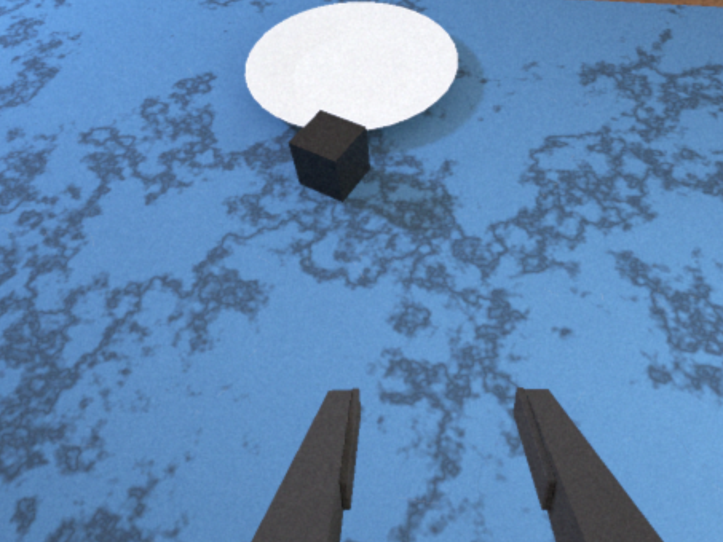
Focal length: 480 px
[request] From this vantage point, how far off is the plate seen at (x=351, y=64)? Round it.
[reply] I'd say 58 cm.
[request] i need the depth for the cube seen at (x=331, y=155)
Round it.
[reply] Roughly 43 cm from the viewpoint.
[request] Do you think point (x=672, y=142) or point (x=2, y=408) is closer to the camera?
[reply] Point (x=2, y=408) is closest.
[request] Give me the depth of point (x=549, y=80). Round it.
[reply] Close to 54 cm.
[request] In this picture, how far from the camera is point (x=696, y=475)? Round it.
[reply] The depth is 30 cm.
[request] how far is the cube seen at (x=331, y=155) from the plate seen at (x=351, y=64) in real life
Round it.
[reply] It comes to 21 cm.
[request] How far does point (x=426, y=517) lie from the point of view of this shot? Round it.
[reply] Roughly 30 cm.
